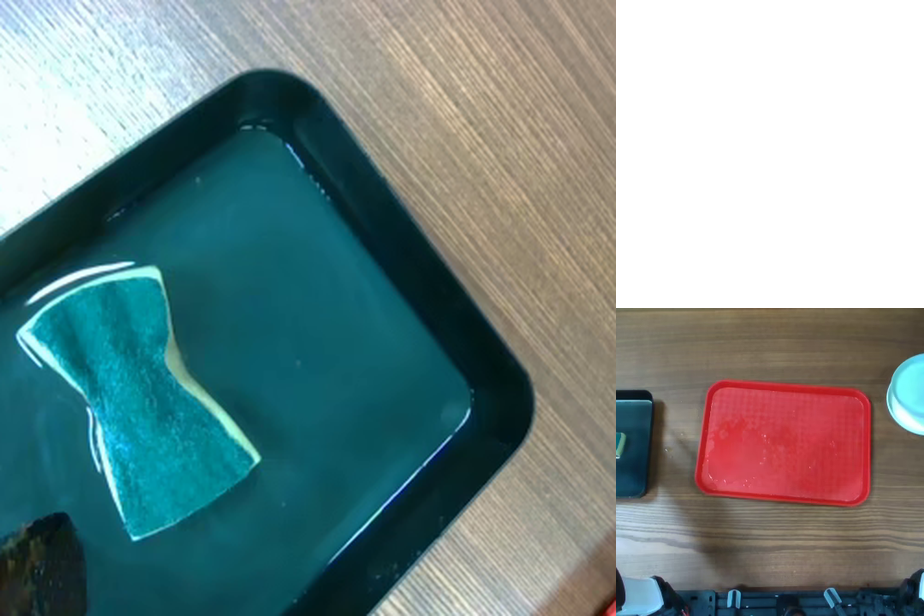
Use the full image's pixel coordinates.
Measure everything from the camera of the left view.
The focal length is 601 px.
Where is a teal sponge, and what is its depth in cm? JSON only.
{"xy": [144, 395], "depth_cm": 21.3}
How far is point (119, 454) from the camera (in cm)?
21.4
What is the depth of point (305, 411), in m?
0.263
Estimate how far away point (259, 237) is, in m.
0.257
